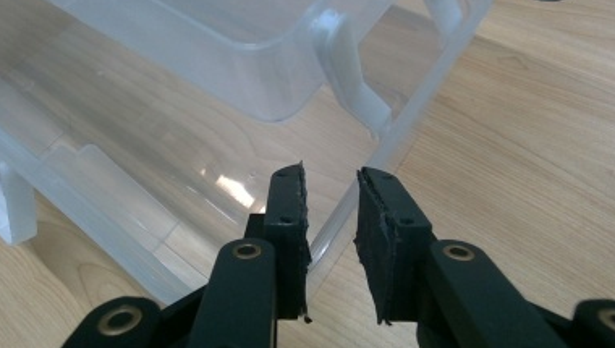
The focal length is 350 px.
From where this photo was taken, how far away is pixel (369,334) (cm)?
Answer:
The distance from the camera to pixel (369,334) is 18.3 cm.
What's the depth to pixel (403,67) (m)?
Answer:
From the viewpoint of this photo, pixel (403,67) is 0.264 m away.
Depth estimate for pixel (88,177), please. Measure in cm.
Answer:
Pixel (88,177) lies at roughly 23.5 cm from the camera.
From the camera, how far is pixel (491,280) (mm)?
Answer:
The range from the camera to pixel (491,280) is 62 mm.
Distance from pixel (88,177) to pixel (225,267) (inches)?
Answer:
Measured point to point, pixel (225,267) and pixel (88,177) are 8.5 in apart.
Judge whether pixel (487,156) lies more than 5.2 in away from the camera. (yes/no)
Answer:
Yes
